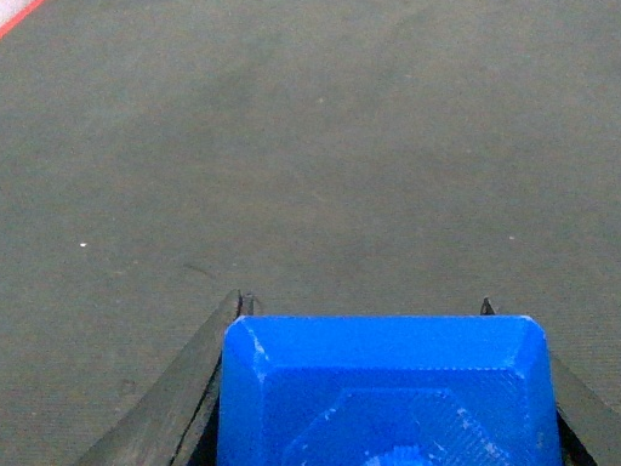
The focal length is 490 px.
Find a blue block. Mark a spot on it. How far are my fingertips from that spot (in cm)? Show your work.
Where the fingertips would meet: at (370, 296), depth ≈ 10.0 cm
Blue block: at (396, 390), depth ≈ 6.0 cm
Ahead = object depth - fingertip depth = 6.0 - 10.0 = -4.0 cm
Right of the fingertips ≈ 0.0 cm
Down from the fingertips ≈ 0.3 cm
Total distance = sqrt(ahead^2 + right^2 + down^2) = sqrt((-4.0)^2 + 0.0^2 + 0.3^2) = 4.0 cm
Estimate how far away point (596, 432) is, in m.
0.067
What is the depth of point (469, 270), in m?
0.354
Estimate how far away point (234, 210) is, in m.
0.446
